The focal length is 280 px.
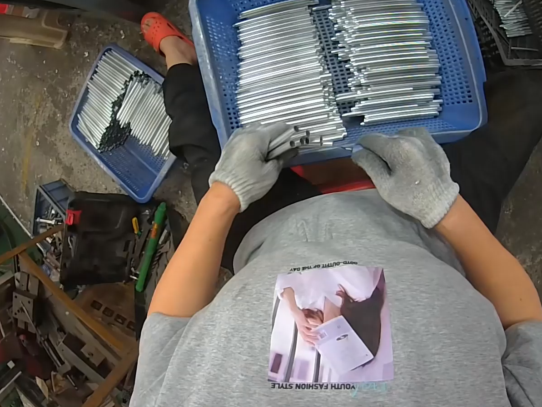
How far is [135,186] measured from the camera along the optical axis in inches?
31.46

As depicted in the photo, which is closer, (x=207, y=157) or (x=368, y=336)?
(x=368, y=336)

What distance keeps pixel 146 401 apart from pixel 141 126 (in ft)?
2.42

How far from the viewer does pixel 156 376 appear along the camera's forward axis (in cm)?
21.4

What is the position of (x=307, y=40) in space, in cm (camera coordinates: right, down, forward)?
(6.9, -29.7, 44.3)

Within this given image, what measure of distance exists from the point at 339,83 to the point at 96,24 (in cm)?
96.7

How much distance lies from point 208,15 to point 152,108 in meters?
0.40

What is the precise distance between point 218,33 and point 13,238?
161.9 cm

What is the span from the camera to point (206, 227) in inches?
12.80

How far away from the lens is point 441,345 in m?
0.15

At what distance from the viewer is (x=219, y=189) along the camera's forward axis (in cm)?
33.2

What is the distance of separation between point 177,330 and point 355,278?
201 millimetres

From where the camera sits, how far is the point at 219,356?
19.8 cm

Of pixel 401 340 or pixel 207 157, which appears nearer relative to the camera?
pixel 401 340

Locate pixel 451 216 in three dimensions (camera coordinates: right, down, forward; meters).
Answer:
(0.182, 0.009, 0.238)

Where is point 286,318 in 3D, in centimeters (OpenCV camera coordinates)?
(1.3, 9.1, 20.8)

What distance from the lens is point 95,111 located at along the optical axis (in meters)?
0.74

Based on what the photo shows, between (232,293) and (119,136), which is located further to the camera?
(119,136)

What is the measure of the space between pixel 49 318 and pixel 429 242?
96.7 cm

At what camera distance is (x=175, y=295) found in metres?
0.31

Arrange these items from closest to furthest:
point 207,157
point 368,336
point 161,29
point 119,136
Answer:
point 368,336
point 207,157
point 161,29
point 119,136

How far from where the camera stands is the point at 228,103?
43.5cm

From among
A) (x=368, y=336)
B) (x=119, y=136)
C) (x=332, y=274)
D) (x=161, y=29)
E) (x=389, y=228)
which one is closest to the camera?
(x=368, y=336)
